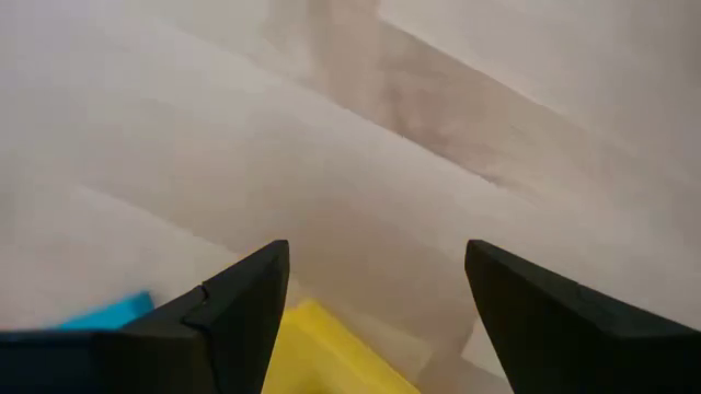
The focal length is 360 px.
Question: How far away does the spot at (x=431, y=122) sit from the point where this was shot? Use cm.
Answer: 18.5 cm from the camera.

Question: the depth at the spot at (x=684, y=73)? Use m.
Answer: 0.186 m or so.

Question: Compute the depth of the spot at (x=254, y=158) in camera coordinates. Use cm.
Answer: 18.4 cm from the camera.

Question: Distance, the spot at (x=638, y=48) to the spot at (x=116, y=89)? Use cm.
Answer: Around 27.0 cm, point to point.

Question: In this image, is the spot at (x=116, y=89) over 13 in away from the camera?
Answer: No

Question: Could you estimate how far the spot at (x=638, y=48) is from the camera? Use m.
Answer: It's 0.184 m away.

